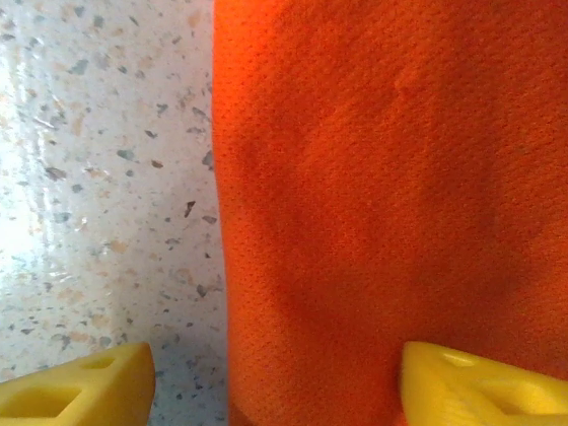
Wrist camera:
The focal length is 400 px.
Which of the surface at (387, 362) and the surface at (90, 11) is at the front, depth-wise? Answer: Looks like the surface at (90, 11).
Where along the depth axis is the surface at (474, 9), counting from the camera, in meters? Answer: Looks like 0.079 metres.
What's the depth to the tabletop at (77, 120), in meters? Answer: About 0.081 metres.
